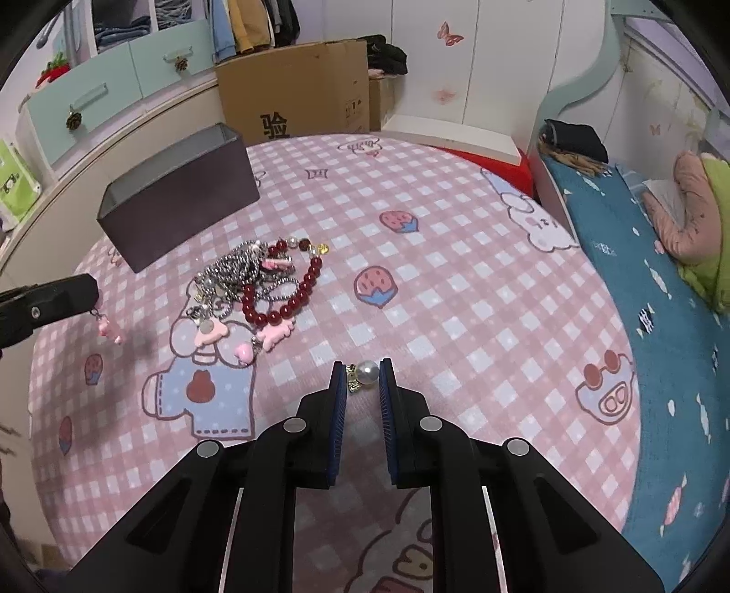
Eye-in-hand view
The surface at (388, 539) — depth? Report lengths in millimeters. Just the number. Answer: 94
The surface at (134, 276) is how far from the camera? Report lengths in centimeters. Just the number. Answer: 19.7
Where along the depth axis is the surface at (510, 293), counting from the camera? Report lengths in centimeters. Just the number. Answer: 17.0
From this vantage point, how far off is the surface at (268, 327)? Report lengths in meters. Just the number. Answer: 0.154
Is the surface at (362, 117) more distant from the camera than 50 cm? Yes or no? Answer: Yes.
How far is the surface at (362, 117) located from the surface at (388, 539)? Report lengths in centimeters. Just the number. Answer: 112.2
